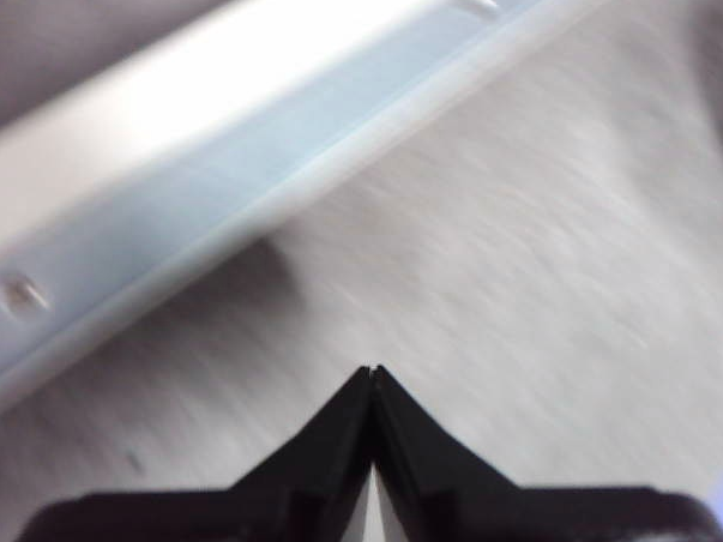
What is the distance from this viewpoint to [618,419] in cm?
21.9

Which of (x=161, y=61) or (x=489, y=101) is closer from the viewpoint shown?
(x=161, y=61)

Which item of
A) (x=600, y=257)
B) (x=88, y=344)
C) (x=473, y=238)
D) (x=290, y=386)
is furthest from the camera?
(x=600, y=257)

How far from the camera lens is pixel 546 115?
0.684 feet

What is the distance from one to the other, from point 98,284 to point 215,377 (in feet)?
0.14

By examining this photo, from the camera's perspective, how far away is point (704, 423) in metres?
0.24

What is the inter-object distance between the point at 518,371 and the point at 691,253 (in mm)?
103

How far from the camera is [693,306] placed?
0.774 ft

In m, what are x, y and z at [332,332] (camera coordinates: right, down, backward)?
(-0.009, 0.020, -0.175)

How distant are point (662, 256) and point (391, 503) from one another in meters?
0.19

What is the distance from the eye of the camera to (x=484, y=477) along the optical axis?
0.264ft

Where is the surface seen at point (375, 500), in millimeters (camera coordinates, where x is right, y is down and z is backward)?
(5, 76, -180)

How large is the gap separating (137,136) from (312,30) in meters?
0.06

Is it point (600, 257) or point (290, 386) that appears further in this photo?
point (600, 257)

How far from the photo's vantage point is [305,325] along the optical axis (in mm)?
172

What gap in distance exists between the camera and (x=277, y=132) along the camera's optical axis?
0.17 meters

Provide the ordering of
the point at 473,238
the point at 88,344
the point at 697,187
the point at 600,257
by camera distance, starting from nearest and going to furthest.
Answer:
the point at 88,344 → the point at 473,238 → the point at 600,257 → the point at 697,187

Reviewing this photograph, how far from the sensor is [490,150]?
199 millimetres

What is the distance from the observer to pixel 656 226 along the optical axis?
0.751 feet

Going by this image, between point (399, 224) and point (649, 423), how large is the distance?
0.14 metres

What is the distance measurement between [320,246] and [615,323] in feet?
0.42

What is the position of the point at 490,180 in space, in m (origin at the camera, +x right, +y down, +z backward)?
(0.047, -0.033, -0.199)
